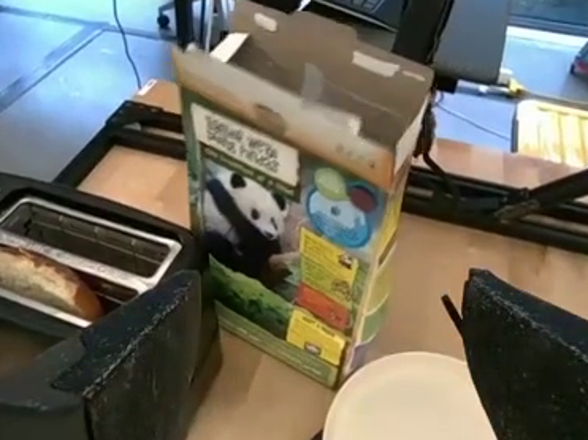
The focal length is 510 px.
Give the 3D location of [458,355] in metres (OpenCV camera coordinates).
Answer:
(0.158, 0.130, 0.502)

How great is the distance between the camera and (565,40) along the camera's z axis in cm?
282.1

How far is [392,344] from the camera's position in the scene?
50.5 cm

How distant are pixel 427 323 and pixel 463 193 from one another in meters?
0.20

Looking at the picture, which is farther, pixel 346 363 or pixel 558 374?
pixel 346 363

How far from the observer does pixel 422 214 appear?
631 mm

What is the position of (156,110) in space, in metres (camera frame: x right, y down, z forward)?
(-0.196, -0.156, 0.715)

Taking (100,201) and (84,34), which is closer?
(100,201)

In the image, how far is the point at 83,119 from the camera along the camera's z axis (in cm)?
212.9

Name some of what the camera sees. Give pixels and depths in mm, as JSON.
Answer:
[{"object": "bagel", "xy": [35, 279], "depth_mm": 331}]

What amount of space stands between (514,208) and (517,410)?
55.7 cm

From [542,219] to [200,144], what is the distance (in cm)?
47.6

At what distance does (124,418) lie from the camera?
2.72 inches

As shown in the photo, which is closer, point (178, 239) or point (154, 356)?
point (154, 356)

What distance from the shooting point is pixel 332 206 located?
0.965 ft

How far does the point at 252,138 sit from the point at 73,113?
2.13m

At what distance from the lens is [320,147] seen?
26.6 centimetres

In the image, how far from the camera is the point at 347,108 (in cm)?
26.7
